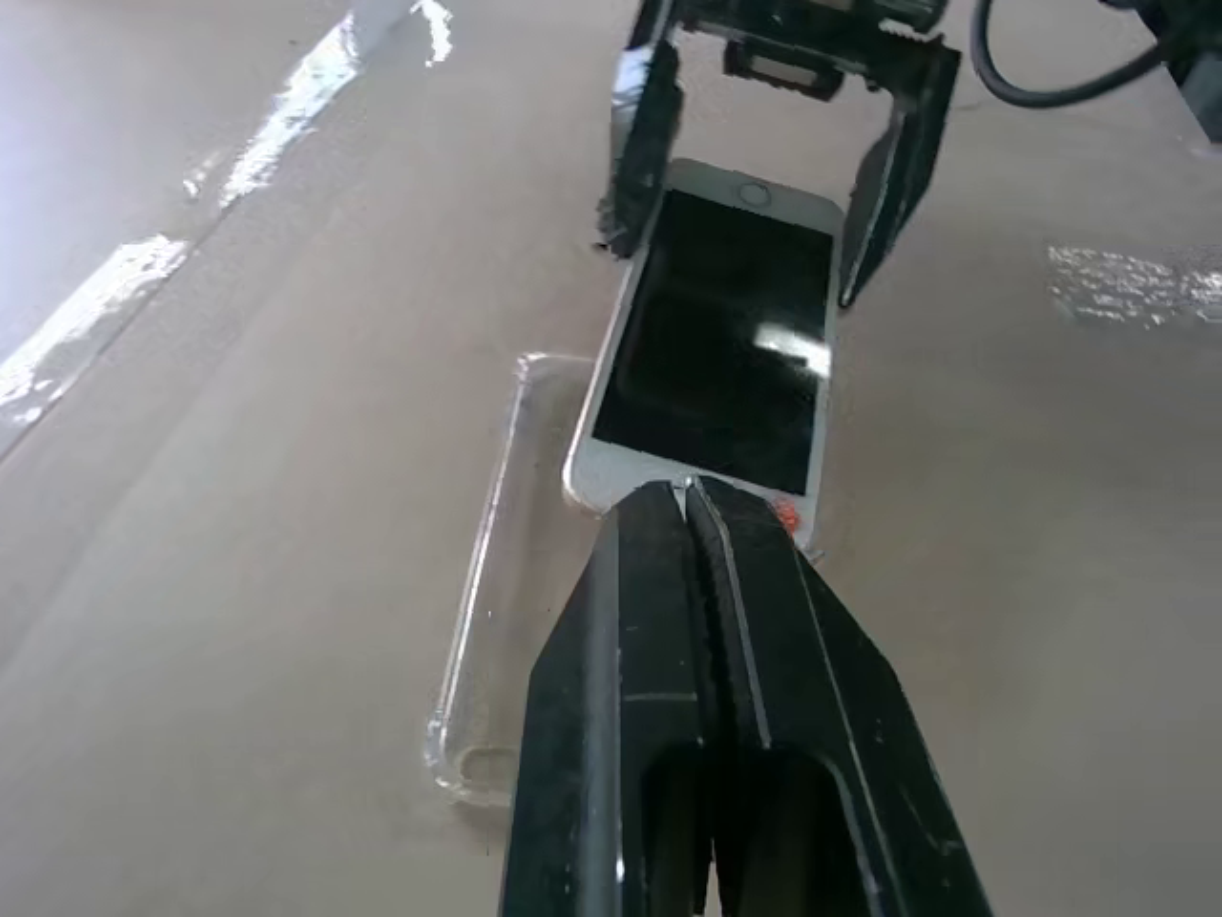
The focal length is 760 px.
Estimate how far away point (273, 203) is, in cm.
25.3
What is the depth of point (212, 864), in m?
0.139
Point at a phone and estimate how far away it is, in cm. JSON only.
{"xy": [715, 362], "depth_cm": 18.3}
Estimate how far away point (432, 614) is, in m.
0.175
